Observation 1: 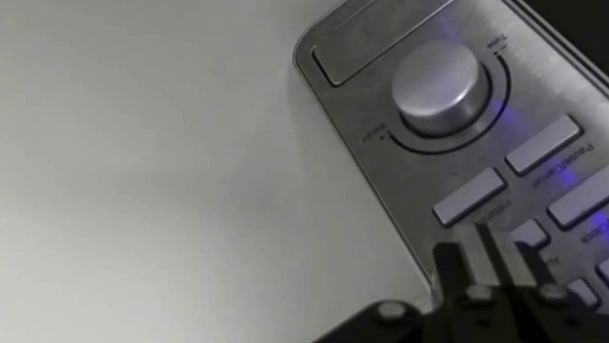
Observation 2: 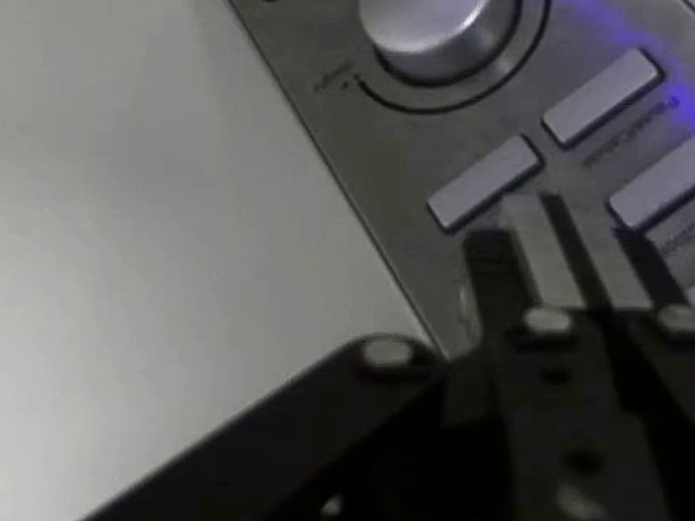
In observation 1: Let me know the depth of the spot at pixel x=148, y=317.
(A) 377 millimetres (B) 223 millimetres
(A) 377 millimetres

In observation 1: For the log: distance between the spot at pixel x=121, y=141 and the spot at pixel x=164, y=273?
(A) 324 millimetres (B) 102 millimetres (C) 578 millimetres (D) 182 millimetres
(B) 102 millimetres

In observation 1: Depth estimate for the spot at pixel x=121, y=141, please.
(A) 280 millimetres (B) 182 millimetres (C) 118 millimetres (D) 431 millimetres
(A) 280 millimetres

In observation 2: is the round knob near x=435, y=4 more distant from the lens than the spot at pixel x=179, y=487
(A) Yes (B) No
(A) Yes

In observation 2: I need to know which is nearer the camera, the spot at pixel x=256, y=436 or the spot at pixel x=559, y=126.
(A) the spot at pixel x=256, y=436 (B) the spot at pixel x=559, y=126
(A) the spot at pixel x=256, y=436

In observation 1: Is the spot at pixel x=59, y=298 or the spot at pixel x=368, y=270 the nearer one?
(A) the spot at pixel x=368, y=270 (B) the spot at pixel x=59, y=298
(B) the spot at pixel x=59, y=298

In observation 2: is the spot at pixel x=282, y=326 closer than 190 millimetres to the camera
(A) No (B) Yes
(A) No

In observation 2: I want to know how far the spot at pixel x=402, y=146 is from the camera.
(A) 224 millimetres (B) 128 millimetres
(A) 224 millimetres

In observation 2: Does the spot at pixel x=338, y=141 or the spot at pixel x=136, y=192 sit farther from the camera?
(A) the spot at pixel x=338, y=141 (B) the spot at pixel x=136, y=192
(B) the spot at pixel x=136, y=192

